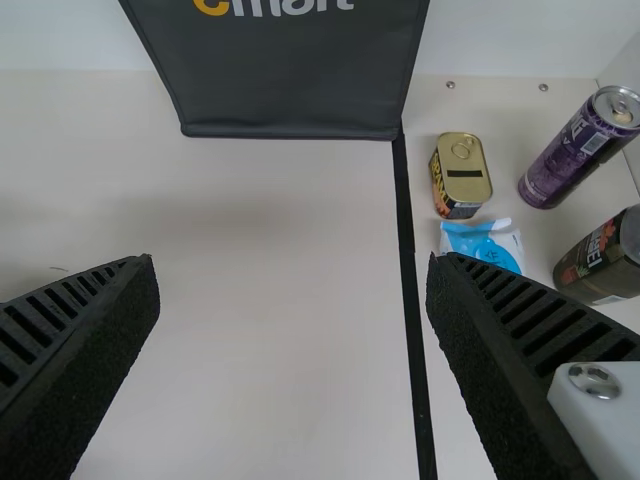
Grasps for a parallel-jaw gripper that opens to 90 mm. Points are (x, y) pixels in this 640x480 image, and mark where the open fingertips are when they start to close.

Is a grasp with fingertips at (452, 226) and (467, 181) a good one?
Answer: No

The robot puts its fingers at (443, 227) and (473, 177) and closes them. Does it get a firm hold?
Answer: No

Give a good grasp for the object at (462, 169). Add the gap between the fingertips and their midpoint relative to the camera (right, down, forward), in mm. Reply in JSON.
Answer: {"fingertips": [[422, 183], [491, 207]], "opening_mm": 88, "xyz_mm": [168, -55, 486]}

